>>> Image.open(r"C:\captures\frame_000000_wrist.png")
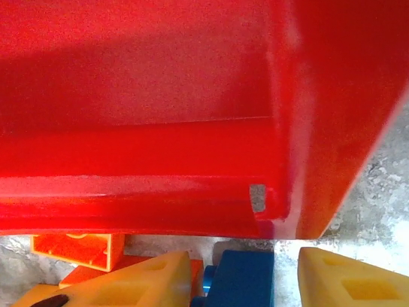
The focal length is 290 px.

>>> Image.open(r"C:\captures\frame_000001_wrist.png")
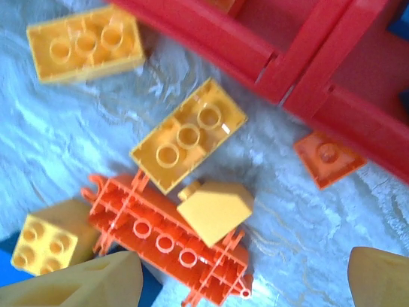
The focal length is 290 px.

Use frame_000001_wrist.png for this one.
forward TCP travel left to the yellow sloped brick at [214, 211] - 6.1 cm
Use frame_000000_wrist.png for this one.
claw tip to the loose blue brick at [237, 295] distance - 1.0 cm
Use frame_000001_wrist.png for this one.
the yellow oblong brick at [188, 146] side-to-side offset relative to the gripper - left: 3.0 cm
